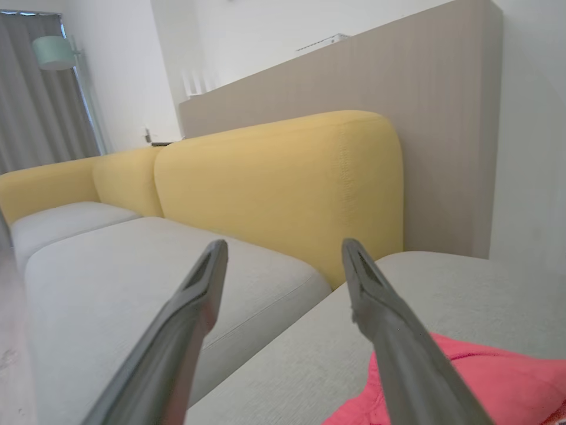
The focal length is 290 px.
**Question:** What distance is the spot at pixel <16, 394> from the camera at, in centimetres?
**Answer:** about 82.8 centimetres

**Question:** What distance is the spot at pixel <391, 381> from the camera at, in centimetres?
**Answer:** about 6.5 centimetres

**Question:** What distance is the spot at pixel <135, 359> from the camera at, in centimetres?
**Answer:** about 6.0 centimetres

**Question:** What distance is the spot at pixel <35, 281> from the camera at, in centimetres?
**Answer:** about 82.0 centimetres

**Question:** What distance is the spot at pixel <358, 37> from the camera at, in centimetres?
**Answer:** about 85.6 centimetres

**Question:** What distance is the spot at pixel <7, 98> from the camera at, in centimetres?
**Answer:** about 252.9 centimetres

